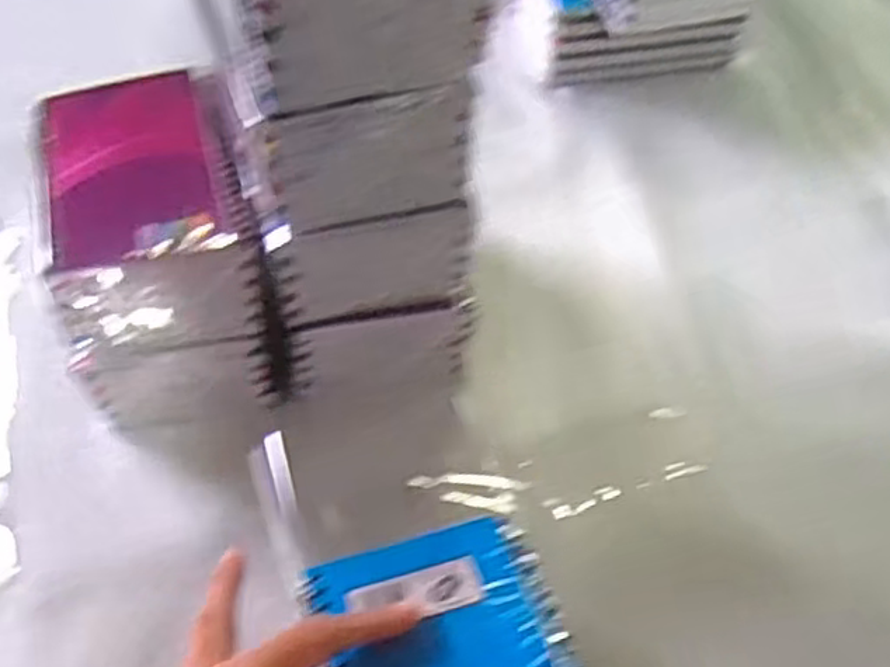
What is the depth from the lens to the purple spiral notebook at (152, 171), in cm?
42.0
